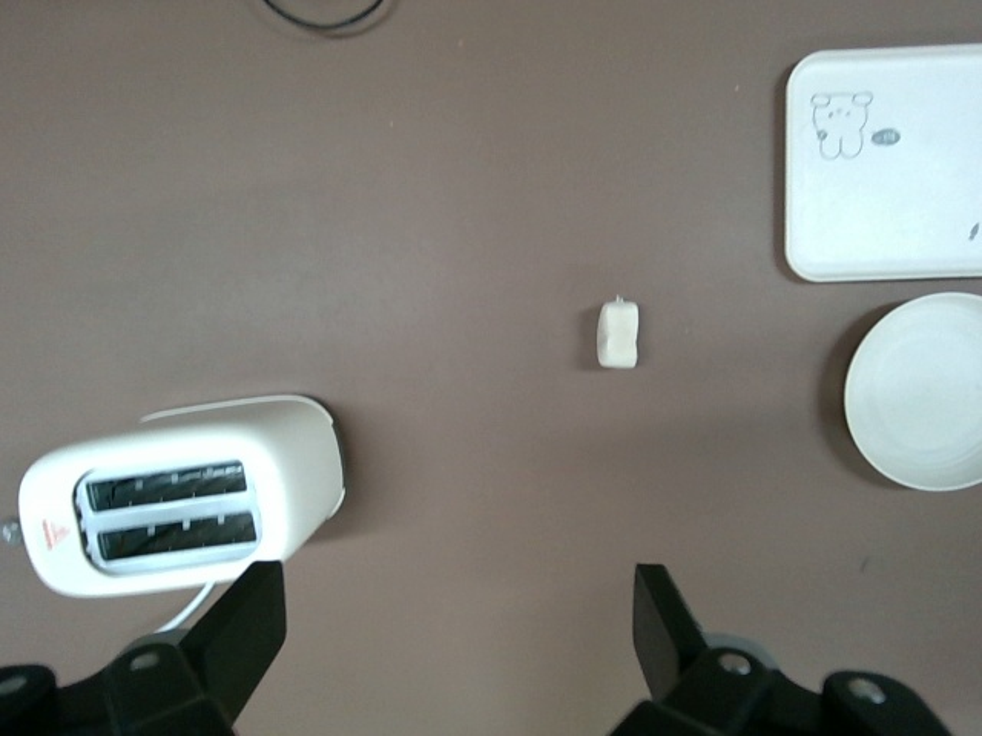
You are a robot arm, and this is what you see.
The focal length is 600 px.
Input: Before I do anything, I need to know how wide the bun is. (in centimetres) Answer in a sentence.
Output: The span of the bun from edge to edge is 4.2 cm.
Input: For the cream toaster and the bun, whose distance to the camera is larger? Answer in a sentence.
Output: Between the cream toaster and the bun, the object deeper in the scene is the bun.
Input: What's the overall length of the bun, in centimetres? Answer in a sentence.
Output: At full length, the bun measures close to 7.0 cm.
